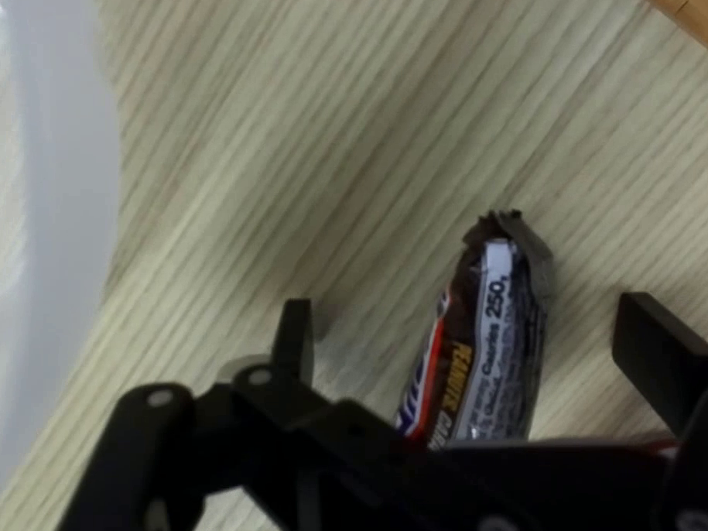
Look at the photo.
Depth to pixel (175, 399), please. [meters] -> 0.106 m
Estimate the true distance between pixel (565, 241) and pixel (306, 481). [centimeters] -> 10.3 cm
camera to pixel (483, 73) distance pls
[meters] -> 0.150 m
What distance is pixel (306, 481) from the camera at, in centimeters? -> 9.4 cm
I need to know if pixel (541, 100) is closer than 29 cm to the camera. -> Yes
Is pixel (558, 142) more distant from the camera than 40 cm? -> No
